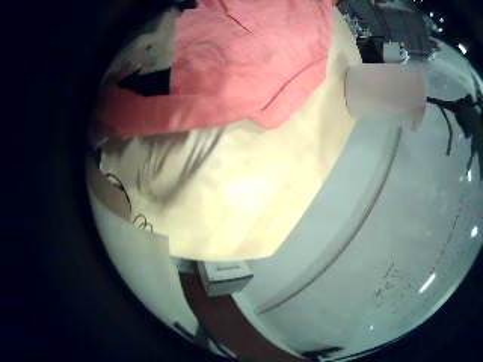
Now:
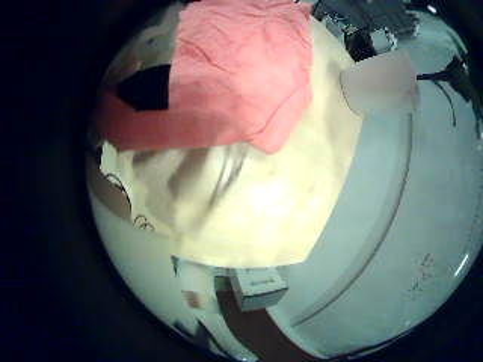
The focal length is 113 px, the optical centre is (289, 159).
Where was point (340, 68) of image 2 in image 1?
[347, 64]
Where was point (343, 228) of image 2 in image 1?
[313, 223]
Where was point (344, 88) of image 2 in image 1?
[347, 85]
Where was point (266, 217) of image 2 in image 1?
[238, 209]
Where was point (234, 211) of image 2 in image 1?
[203, 200]
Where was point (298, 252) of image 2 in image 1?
[268, 245]
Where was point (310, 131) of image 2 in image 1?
[302, 122]
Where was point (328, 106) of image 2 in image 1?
[326, 99]
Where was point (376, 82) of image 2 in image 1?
[382, 89]
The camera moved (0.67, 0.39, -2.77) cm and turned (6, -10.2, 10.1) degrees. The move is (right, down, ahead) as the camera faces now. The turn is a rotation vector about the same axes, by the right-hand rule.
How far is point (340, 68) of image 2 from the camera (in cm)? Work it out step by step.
Match in image 1: (347, 64)
Lens distortion: too large to triangulate
Depth by eye ~ 28.1 cm
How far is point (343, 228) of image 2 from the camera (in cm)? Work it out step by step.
Match in image 1: (313, 223)
Lens distortion: too large to triangulate
Depth by eye ~ 65.7 cm
